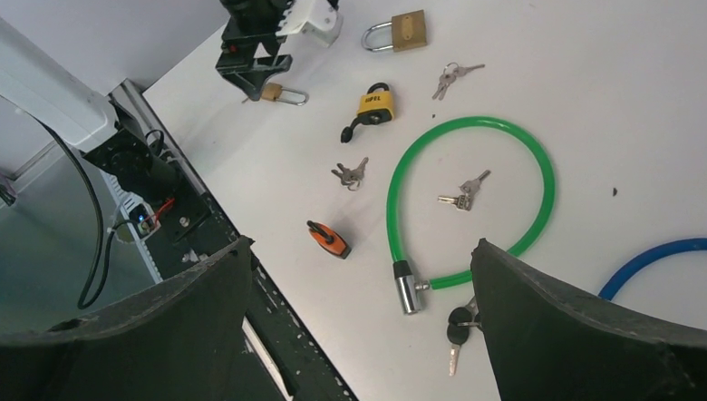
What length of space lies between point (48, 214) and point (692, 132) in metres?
0.939

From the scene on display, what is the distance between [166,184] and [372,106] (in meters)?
0.321

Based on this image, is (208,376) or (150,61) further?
(150,61)

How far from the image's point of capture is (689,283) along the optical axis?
1.157ft

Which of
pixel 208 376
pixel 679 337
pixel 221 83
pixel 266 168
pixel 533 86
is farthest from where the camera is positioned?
pixel 221 83

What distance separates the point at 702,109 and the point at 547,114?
0.156 metres

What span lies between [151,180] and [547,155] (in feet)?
1.701

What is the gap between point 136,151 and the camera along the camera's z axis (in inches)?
20.14

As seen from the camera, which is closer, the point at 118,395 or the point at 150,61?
the point at 118,395

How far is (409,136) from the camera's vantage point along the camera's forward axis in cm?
51.9

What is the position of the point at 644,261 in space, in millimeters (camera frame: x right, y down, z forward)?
(282, 59, 365)

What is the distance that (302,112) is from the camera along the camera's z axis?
59.8cm

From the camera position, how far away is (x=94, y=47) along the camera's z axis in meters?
0.714

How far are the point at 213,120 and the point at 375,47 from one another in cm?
28.9

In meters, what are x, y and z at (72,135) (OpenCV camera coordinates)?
(-0.322, -0.075, 0.457)

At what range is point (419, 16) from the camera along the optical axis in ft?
1.910

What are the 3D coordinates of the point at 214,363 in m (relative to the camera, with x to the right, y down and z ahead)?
(-0.038, 0.045, 0.109)

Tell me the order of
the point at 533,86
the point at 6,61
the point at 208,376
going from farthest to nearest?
the point at 533,86 > the point at 6,61 > the point at 208,376

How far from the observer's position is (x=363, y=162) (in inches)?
20.63

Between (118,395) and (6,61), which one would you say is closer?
(118,395)

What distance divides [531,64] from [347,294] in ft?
1.242

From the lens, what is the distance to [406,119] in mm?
532

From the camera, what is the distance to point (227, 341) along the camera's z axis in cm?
11.8
